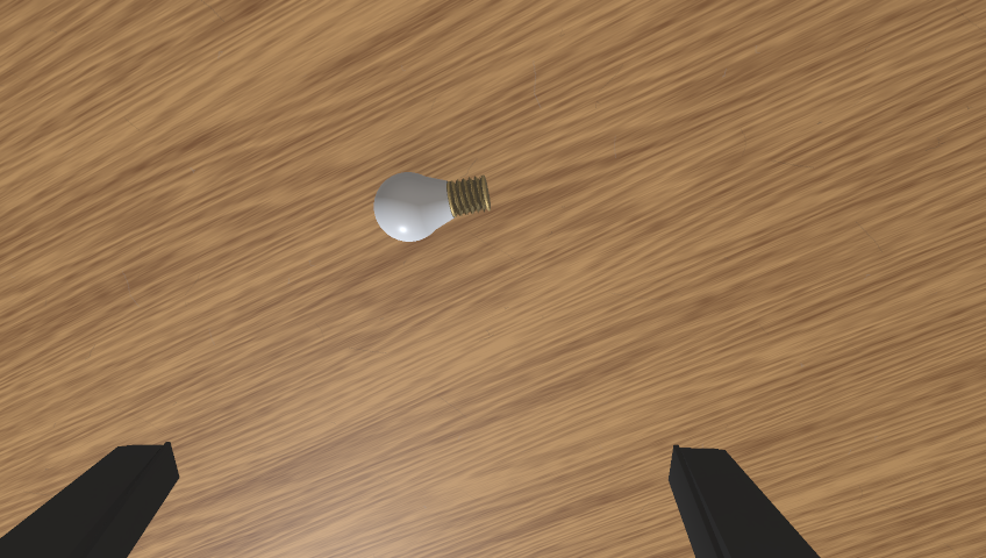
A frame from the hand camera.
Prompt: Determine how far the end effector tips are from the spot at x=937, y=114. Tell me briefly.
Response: About 0.234 m.

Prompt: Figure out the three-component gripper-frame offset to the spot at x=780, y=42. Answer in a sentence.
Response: It's 0.112 m right, 0.056 m up and 0.154 m forward.

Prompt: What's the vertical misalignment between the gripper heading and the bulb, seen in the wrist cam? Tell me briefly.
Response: Just 0.003 m up.

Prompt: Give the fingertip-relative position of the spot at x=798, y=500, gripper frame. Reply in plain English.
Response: To get to the spot at x=798, y=500: 0.159 m right, 0.152 m down and 0.150 m forward.

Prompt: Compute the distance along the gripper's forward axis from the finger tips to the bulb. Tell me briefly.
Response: 0.131 m along the approach axis.

